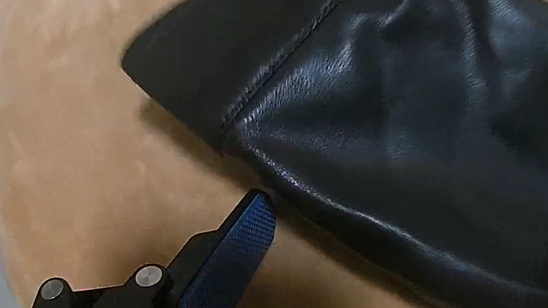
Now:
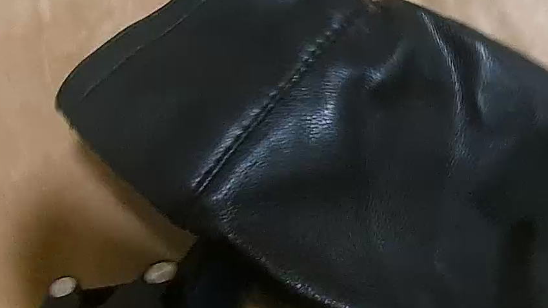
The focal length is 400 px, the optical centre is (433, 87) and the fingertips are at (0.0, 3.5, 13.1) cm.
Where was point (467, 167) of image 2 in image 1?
[486, 95]
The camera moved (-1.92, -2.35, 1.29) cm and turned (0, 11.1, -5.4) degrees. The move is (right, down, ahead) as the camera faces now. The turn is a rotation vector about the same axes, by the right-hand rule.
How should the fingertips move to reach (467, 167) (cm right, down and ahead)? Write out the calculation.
In image 1: (486, 95)
Lens distortion: small
Corrected for the turn = (486, 95) rotated by (0, -11.1, 5.4) degrees = (407, 96)
Disparity in y = 96 - 167 = -71 px
Pixels from centre = 96 - 87 = 9 px
Depth = (focal length · move down - pixels from centre · move ahead) / disparity = (400 · (-2.35) - 9 · 1.29) / (-71) = (-940 - 11.61) / (-71) = -951.61 / (-71) = 13.4 cm
Right of the camera = (x - centre x) · depth / focal length = (467 - 433) · 13.4 / 400 = 1.1 cm
Down from the camera = (y - centre y) · depth / focal length = (167 - 87) · 13.4 / 400 = 2.7 cm
From the fingertips = (right, down, depth) - fingertips = (1.1, 2.7, 13.4) - (0.0, 3.5, 13.1) = (1.1, -0.8, 0.3) cm
Between the fingers? maybe
